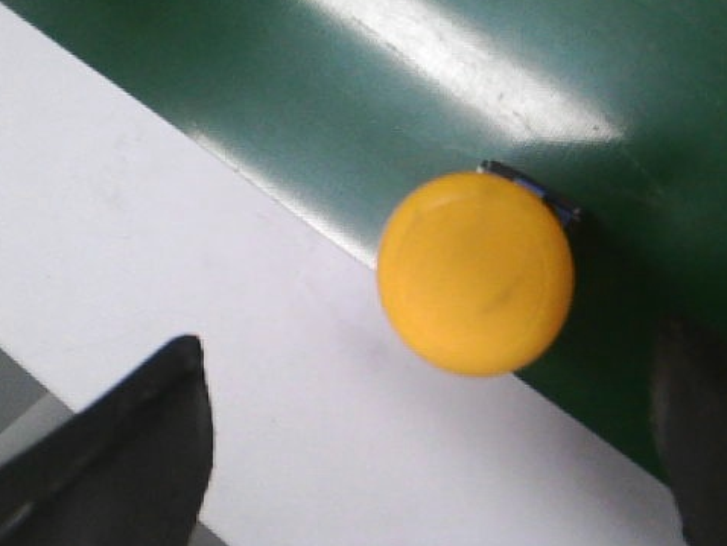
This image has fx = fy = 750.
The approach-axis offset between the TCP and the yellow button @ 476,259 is 0.8 in.
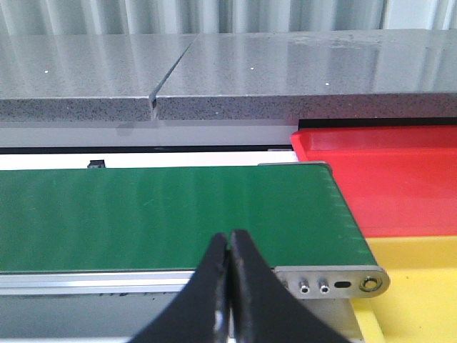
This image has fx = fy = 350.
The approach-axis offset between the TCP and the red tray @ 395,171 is 14.4 in.
